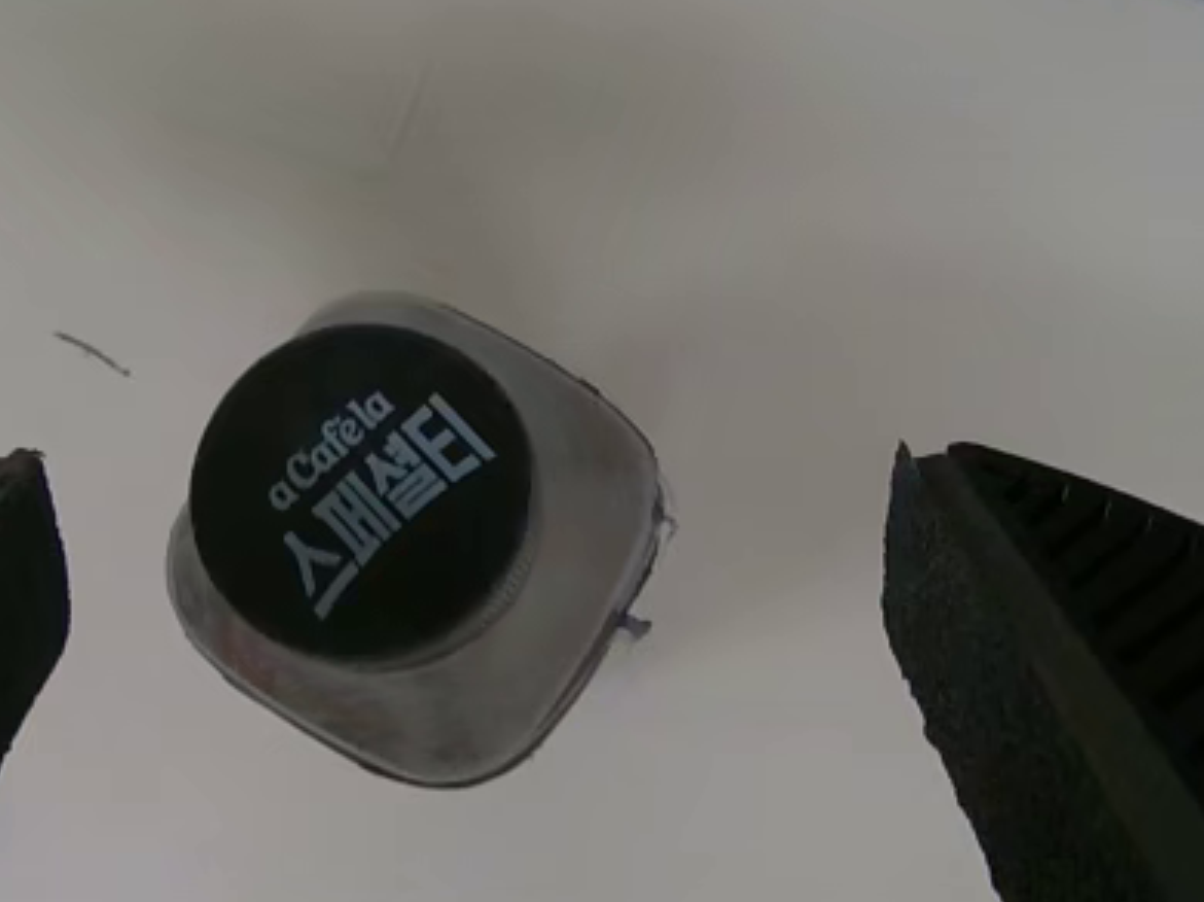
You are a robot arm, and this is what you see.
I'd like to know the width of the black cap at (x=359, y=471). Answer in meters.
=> 0.038m
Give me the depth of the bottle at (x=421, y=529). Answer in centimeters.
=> 13.4cm
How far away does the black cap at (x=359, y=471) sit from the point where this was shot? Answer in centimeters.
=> 13.5cm
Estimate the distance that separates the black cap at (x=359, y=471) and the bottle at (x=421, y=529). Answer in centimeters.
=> 1.0cm
